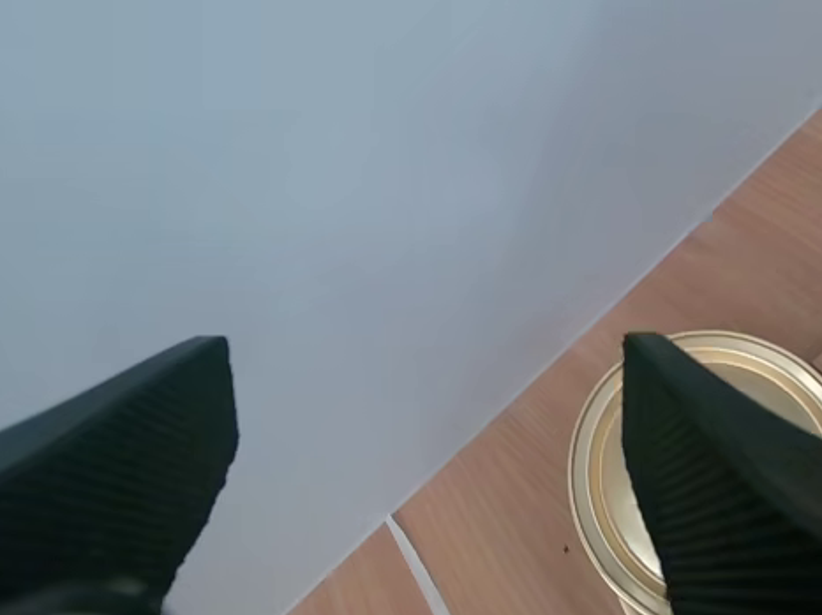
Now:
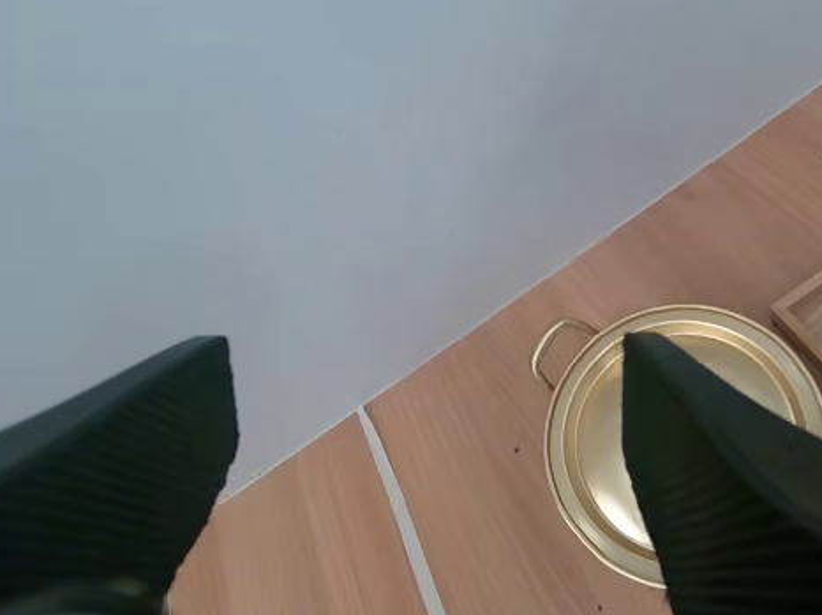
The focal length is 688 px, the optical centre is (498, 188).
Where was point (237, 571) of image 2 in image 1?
out of view
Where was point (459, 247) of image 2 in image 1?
[473, 341]
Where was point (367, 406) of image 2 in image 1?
[396, 514]
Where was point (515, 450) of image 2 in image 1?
[564, 547]
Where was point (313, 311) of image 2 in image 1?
[327, 436]
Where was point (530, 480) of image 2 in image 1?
[585, 581]
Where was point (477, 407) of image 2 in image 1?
[515, 503]
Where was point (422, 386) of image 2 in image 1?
[452, 484]
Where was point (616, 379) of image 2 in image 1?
hidden
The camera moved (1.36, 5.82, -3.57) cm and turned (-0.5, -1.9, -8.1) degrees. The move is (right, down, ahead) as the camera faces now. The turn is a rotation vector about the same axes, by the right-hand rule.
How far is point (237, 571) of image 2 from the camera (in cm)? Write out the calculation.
Match in image 1: out of view, so can't triangulate
Depth: about 56.6 cm
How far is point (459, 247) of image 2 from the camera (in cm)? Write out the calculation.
Match in image 1: (473, 341)
Lens distortion: small
Corrected for the turn = (473, 341) rotated by (0.5, 1.9, 8.1) degrees = (475, 331)
Shift in y = 331 - 247 = 84 px
Pixels from centre = 331 - 188 = 143 px
Depth = (focal length * move down - pixels from centre * move ahead) / shift = (688 * 5.82 - 143 * (-3.57)) / 84 = (4004.16 - (-510.51)) / 84 = 4514.67 / 84 = 53.7 cm
